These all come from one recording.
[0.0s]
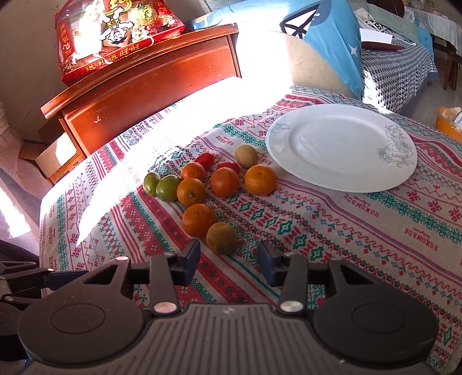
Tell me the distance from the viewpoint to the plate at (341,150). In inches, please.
9.3

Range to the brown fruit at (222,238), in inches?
6.9

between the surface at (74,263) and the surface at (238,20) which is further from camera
surface at (238,20)

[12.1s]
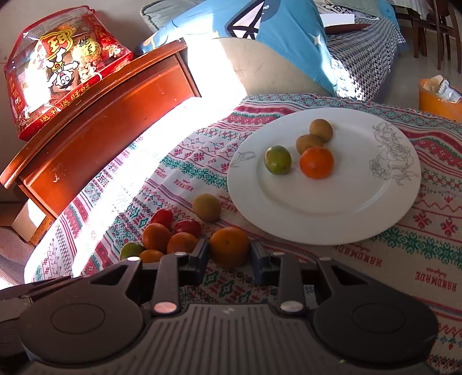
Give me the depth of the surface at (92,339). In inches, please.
1.4

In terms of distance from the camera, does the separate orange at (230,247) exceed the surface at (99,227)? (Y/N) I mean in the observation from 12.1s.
N

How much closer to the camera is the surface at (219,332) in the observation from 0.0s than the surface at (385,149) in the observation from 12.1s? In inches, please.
5.2

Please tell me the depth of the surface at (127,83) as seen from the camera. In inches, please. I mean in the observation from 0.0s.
14.9

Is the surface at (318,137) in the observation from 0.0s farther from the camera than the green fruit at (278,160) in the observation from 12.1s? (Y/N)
Y

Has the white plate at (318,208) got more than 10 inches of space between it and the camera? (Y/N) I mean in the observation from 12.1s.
N

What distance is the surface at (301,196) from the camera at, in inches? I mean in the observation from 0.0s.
7.9

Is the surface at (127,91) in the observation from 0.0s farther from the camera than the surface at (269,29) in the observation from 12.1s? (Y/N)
Y

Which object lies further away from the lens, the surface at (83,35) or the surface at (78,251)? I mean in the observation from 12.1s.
surface at (83,35)

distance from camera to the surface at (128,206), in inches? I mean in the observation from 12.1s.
11.1

